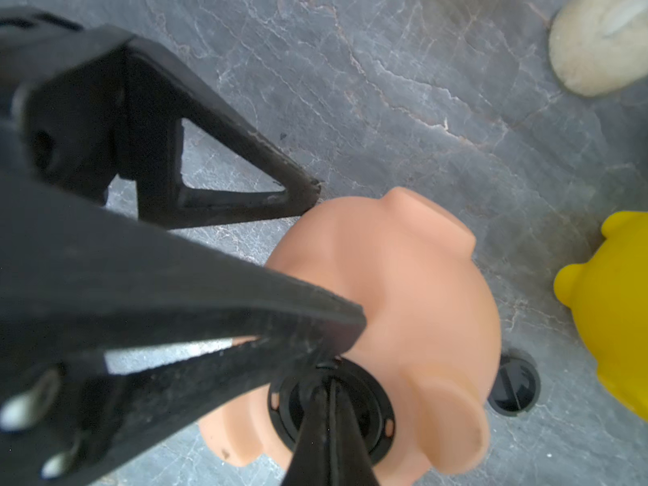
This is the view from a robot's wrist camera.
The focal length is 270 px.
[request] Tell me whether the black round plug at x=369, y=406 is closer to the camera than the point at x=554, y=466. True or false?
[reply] true
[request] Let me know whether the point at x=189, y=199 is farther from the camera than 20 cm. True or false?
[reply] false
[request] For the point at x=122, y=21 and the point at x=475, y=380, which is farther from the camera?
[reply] the point at x=122, y=21
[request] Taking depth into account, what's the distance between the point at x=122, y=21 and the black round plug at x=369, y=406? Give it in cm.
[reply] approximately 24.6 cm
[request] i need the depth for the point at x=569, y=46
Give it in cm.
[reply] approximately 16.5 cm
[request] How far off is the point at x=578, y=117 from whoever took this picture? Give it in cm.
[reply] approximately 18.2 cm
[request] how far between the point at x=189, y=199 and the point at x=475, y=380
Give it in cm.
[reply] approximately 12.5 cm
